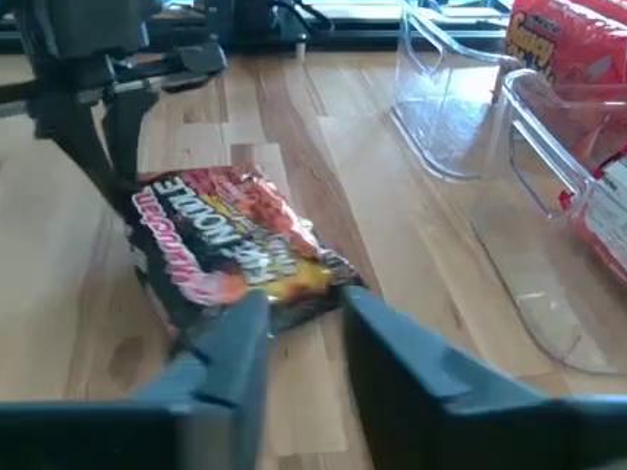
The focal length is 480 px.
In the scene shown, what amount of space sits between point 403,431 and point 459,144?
42.6 cm

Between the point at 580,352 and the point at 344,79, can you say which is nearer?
the point at 580,352

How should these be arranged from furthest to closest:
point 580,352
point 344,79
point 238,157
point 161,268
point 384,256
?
point 344,79
point 238,157
point 384,256
point 580,352
point 161,268

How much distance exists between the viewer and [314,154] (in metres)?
0.42

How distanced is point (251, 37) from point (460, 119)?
0.27 metres

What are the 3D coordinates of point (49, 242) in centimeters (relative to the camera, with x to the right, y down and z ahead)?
(-18.1, 0.5, 30.8)

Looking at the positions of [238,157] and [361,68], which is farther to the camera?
[361,68]

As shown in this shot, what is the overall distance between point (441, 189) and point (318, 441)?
242mm

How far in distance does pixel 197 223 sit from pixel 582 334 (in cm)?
23.7

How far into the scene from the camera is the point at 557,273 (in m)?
0.34

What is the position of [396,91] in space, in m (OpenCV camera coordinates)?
(0.091, -0.161, 0.541)

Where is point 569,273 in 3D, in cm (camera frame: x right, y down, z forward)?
(17.1, 2.5, 34.0)

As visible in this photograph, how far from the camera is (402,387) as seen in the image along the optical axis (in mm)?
70

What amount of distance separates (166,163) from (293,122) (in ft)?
0.45

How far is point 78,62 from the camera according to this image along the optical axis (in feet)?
0.83

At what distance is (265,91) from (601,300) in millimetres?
363

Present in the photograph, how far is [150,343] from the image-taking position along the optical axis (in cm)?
26.0

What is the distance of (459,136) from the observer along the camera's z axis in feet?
1.55

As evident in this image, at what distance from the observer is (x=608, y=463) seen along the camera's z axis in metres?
0.04

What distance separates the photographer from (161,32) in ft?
1.85

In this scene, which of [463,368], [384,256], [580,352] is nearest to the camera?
[463,368]

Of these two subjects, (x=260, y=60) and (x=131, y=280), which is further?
(x=260, y=60)

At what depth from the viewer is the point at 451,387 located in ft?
0.21
